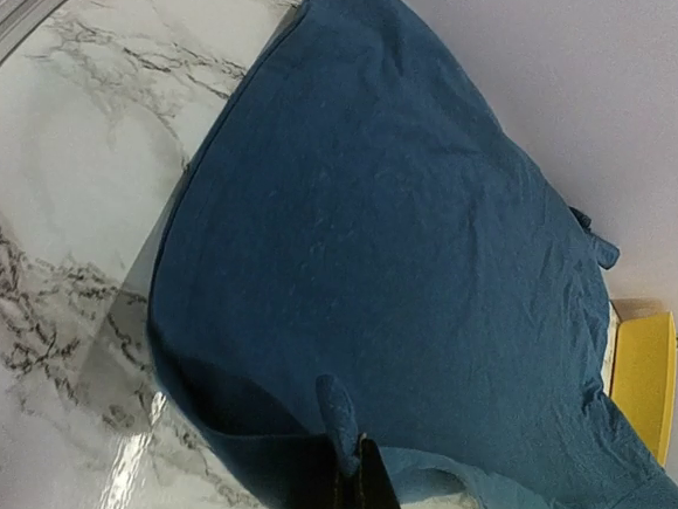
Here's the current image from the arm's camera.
- proximity winner pixel (117, 434) vs pixel (221, 123): Pixel (117, 434)
- distance between pixel (427, 114) and pixel (632, 397): 65.8 centimeters
- distance camera to pixel (400, 294): 25.5 centimeters
